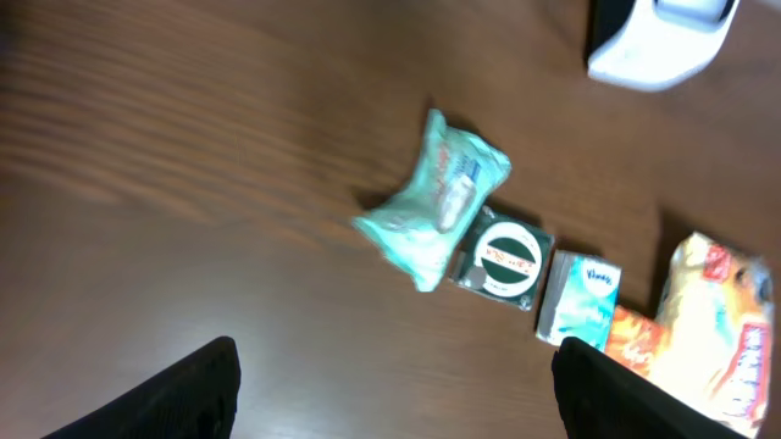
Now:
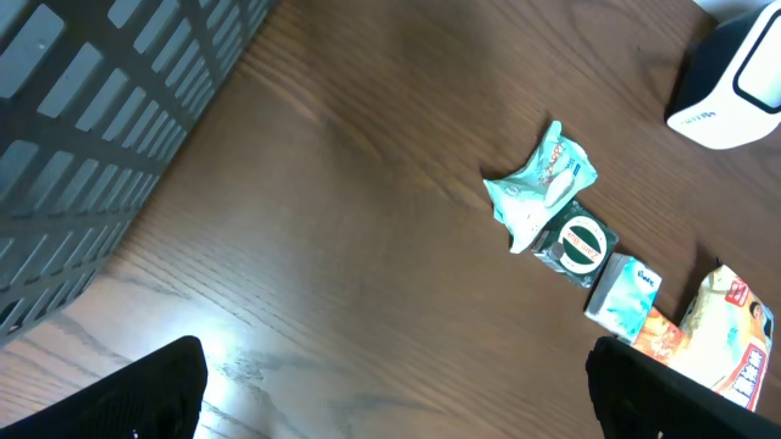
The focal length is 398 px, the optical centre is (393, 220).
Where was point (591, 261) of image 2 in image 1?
[525, 276]
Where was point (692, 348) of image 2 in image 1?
[675, 343]
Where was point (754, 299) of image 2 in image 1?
[740, 265]
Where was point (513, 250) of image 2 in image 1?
[422, 289]
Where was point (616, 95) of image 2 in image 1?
[515, 52]
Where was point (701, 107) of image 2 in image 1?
[622, 40]
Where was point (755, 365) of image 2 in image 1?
[757, 344]
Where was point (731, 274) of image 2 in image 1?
[706, 243]
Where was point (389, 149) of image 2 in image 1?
[224, 208]
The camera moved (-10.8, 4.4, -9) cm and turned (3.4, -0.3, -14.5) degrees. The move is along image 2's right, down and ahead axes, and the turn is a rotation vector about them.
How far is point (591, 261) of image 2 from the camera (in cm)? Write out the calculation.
Same point in image 1: (525, 276)
Lens distortion: small
Corrected for the turn = (525, 276) rotated by (-3.4, 0.3, 14.5) degrees = (507, 332)
Shift in x = 507 − 591 = -84 px
Pixels from centre = 507 − 393 = 114 px
Depth = (focal length × move right − pixels from centre × move ahead) / shift = (398 × (-10.8) − 114 × (-9)) / (-84) = (-4298.4 − (-1026)) / (-84) = -3272.4 / (-84) = 39.0 cm
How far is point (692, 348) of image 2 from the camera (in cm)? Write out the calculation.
Same point in image 1: (675, 343)
Lens distortion: small
Corrected for the turn = (675, 343) rotated by (-3.4, 0.3, 14.5) degrees = (641, 439)
Shift in y = 439 − 348 = 91 px
Pixels from centre = 439 − 220 = 219 px
Depth = (focal length × move down − pixels from centre × move ahead) / shift = (398 × 4.4 − 219 × (-9)) / 91 = (1751.2 − (-1971)) / 91 = 3722.2 / 91 = 40.9 cm
